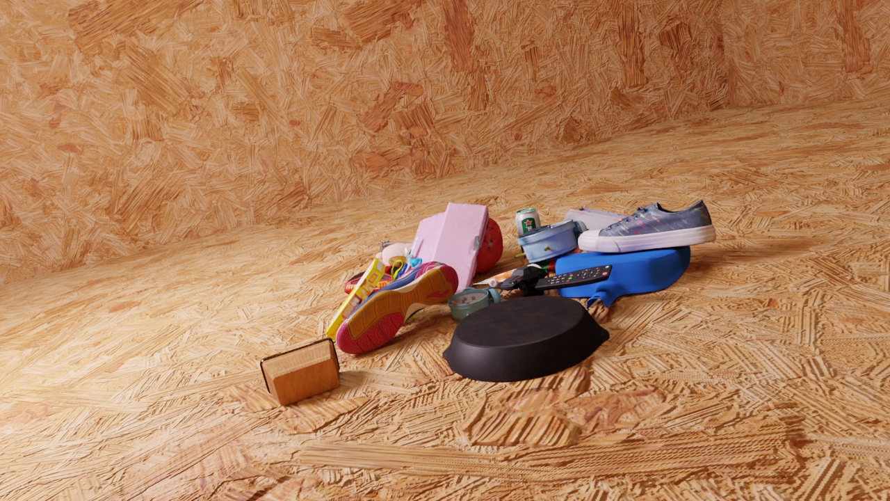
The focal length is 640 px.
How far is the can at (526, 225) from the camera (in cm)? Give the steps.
Opposite edges: (519, 209), (519, 245)
Actual size across the view ≈ 7.8 cm
Size in the image = 245 - 209 = 36 px
Depth = focal length · actual size / size in the image = 640 · 7.8 / 36 = 138.7 cm
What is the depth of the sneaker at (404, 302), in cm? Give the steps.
Opposite edges: (338, 347), (451, 267)
Actual size across the view ≈ 24.0 cm
Size in the image = √((451 - 338)² + (347 - 267)²) = 138 px
Depth = focal length · actual size / size in the image = 640 · 24.0 / 138 = 111.3 cm
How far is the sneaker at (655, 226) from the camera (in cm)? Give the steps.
Opposite edges: (578, 238), (712, 223)
Actual size across the view ≈ 23.9 cm
Size in the image = √((712 - 578)² + (238 - 223)²) = 135 px
Depth = focal length · actual size / size in the image = 640 · 23.9 / 135 = 113.3 cm
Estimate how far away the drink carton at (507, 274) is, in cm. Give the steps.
Opposite edges: (477, 286), (535, 263)
Actual size across the view ≈ 11.5 cm
Size in the image = √((535 - 477)² + (286 - 263)²) = 62 px
Depth = focal length · actual size / size in the image = 640 · 11.5 / 62 = 118.7 cm
